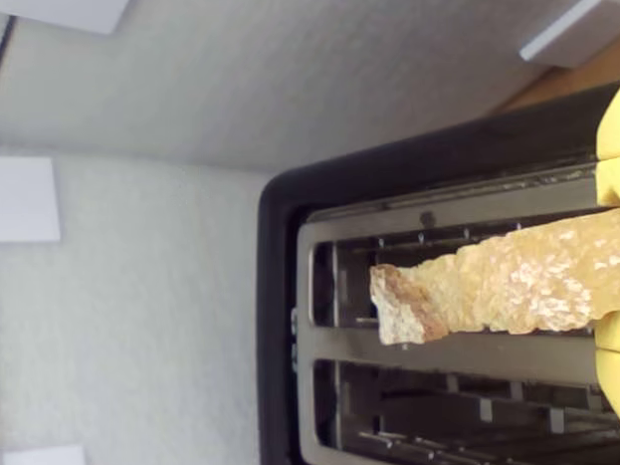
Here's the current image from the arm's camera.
From the lens, the black toaster at (278, 306) is about 53.2 cm away.
From where the picture was taken, the surface at (86, 222) is about 61.7 cm away.
The segment joining the black toaster at (278, 306) and the surface at (510, 79) has a length of 30.9 cm.
The z-distance from the camera to the surface at (219, 179) is 71.0 cm.
Relative to the camera, the surface at (121, 50) sits at a depth of 53.5 cm.
